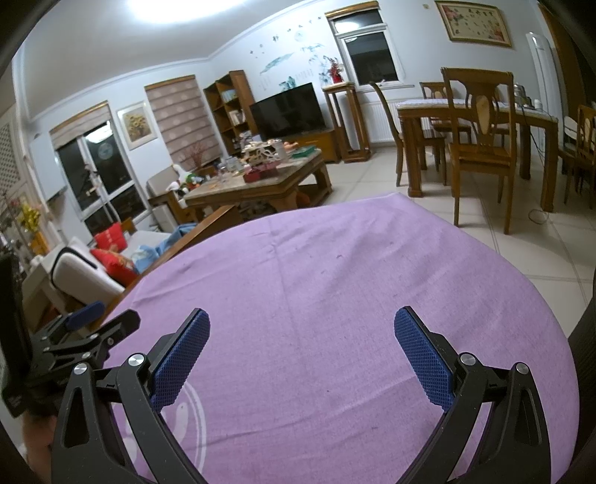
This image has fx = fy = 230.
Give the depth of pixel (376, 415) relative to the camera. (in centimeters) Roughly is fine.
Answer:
12 cm
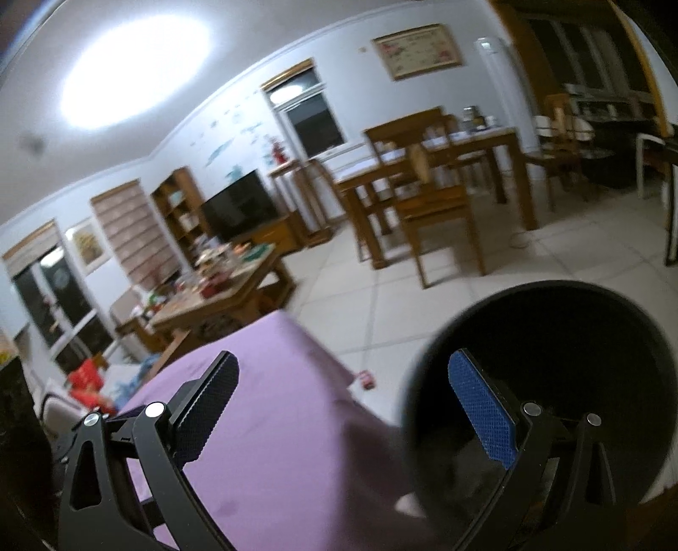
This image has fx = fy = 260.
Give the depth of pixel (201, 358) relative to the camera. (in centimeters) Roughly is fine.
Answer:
42 cm
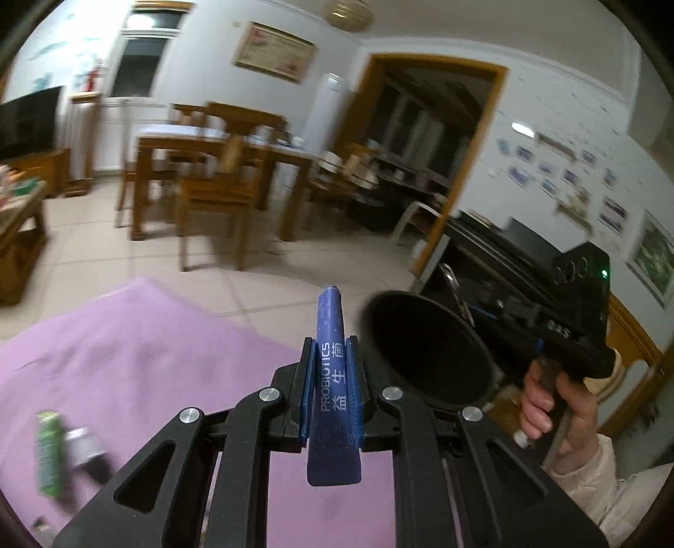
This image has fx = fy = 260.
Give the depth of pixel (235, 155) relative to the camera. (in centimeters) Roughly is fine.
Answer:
122 cm
